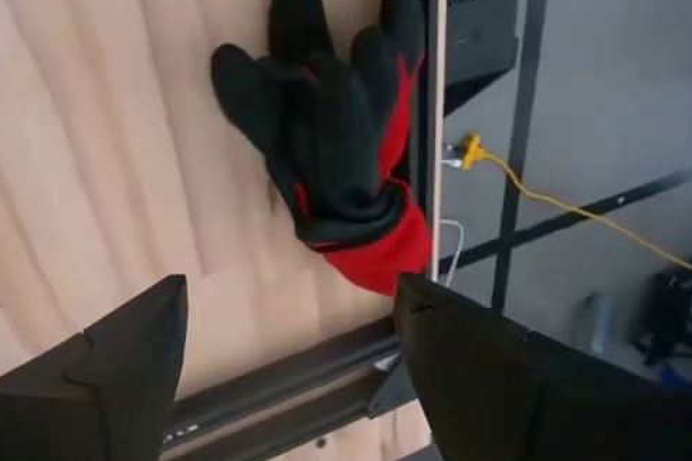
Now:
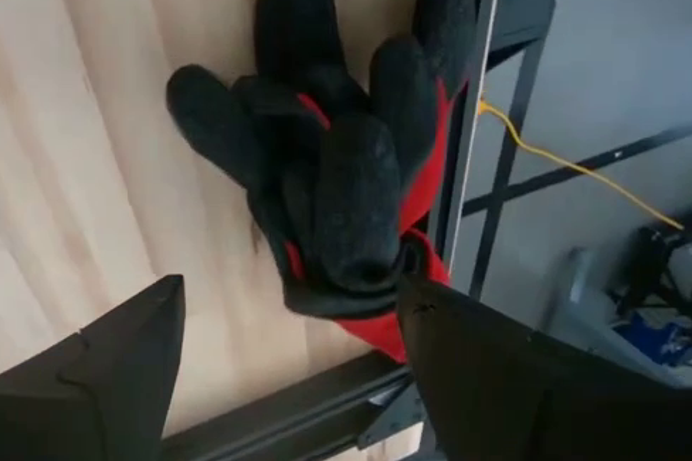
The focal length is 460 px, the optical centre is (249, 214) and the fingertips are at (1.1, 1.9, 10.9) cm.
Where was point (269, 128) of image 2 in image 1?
[281, 96]
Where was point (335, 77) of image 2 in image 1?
[326, 56]
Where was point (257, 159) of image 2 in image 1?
[272, 122]
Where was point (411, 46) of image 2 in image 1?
[379, 33]
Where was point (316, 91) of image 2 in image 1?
[313, 63]
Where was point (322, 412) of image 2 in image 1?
[333, 370]
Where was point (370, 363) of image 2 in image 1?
[376, 328]
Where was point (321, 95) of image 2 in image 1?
[316, 65]
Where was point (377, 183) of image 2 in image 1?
[356, 114]
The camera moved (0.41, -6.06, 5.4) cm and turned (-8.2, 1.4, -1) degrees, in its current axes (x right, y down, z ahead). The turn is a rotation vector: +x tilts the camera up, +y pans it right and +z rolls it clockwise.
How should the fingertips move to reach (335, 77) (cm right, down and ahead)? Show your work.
Same point in image 1: (326, 56)
Lens distortion: small
Corrected for the turn = (326, 56) rotated by (8.2, -1.4, 1) degrees = (322, -20)
Disparity in y = -20 - 77 = -97 px
Pixels from centre = -20 - 214 = -234 px
Depth = (focal length * move down - pixels from centre * move ahead) / disparity = (460 * (-6.06) - (-234) * 5.4) / (-97) = (-2787.6 - (-1263.6)) / (-97) = -1524 / (-97) = 15.7 cm
Right of the camera = (x - centre x) * depth / focal length = (335 - 249) * 15.7 / 460 = 2.9 cm
Down from the camera = (y - centre y) * depth / focal length = (77 - 214) * 15.7 / 460 = -4.7 cm
Offset = (right, down, depth) - fingertips = (2.9, -4.7, 15.7) - (1.1, 1.9, 10.9) = (1.8, -6.6, 4.8) cm
Between the fingers? no
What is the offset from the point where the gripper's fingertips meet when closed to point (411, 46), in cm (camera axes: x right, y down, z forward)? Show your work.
Same point in image 1: (379, 33)
Lens distortion: small
Corrected for the turn = (379, 33) rotated by (8.2, -1.4, 1) degrees = (380, -44)
Disparity in y = -44 - 46 = -90 px
Pixels from centre = -44 - 214 = -258 px
Depth = (focal length * move down - pixels from centre * move ahead) / disparity = (460 * (-6.06) - (-258) * 5.4) / (-90) = (-2787.6 - (-1393.2)) / (-90) = -1394.4 / (-90) = 15.5 cm
Right of the camera = (x - centre x) * depth / focal length = (411 - 249) * 15.5 / 460 = 5.5 cm
Down from the camera = (y - centre y) * depth / focal length = (46 - 214) * 15.5 / 460 = -5.7 cm
Offset = (right, down, depth) - fingertips = (5.5, -5.7, 15.5) - (1.1, 1.9, 10.9) = (4.4, -7.6, 4.6) cm
Between the fingers? no
